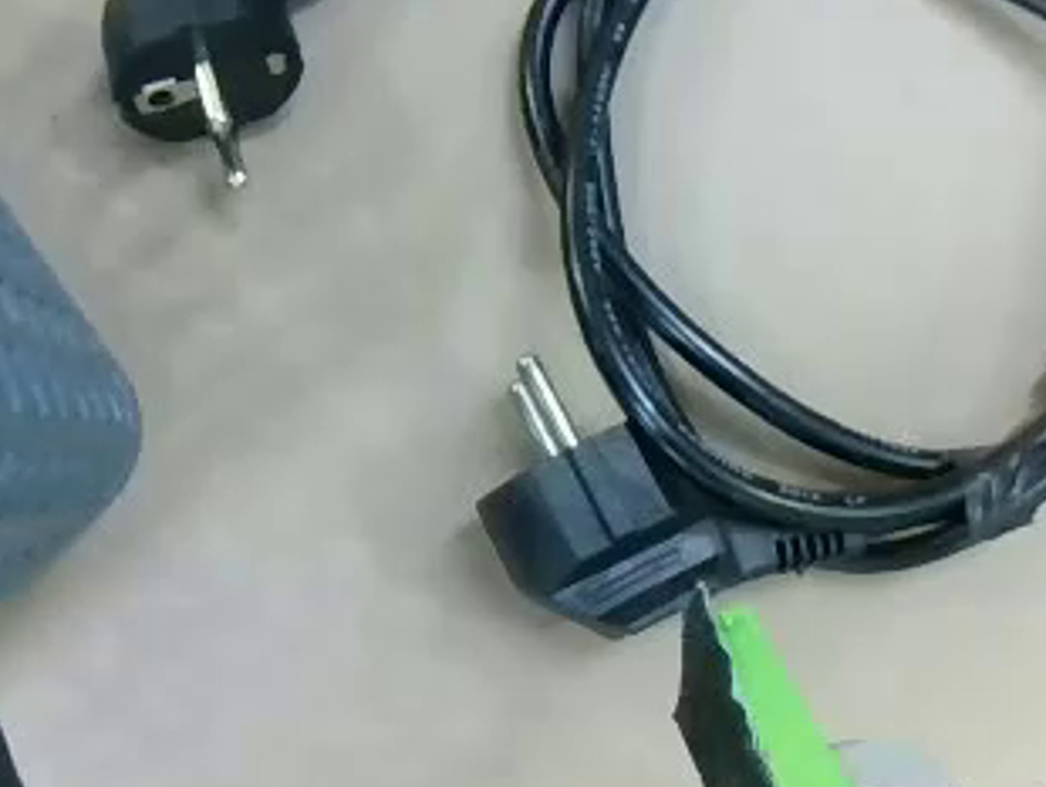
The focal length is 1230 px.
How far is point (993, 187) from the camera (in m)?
0.234
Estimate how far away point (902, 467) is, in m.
0.227
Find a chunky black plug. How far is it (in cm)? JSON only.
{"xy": [598, 538], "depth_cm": 20.9}
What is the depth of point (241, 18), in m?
0.222
